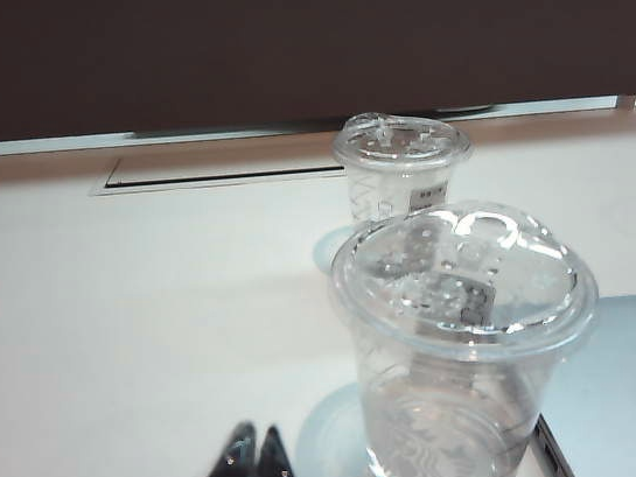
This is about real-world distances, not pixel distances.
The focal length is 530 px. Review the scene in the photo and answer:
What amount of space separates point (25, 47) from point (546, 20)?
0.62 metres

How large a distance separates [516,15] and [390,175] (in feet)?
1.40

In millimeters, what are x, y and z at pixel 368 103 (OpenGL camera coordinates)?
(65, 177, -690)

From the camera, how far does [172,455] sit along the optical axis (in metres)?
0.28

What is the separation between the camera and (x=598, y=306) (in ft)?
1.10

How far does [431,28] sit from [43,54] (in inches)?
18.01

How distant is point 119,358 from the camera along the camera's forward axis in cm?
35.1

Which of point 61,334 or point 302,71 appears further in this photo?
point 302,71

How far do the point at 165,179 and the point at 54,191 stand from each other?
12.0 centimetres

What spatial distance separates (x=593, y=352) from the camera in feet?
1.01

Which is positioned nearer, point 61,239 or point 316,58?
point 61,239

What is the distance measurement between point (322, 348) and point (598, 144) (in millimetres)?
494

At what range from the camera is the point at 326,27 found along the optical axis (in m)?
0.63

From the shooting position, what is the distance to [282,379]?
0.33m

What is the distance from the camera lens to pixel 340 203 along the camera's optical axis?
21.16 inches

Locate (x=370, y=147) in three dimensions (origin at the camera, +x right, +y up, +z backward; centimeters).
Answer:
(3.6, 6.3, -36.5)

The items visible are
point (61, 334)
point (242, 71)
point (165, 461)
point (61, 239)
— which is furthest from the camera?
point (242, 71)

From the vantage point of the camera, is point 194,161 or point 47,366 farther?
point 194,161

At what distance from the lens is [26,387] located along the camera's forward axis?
0.33 metres

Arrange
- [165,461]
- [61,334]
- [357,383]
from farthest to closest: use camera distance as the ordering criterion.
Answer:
[61,334] > [357,383] > [165,461]

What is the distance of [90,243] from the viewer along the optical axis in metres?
0.48

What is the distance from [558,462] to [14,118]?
67.4cm

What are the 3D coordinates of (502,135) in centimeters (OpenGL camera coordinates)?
(24.0, 13.4, -69.4)
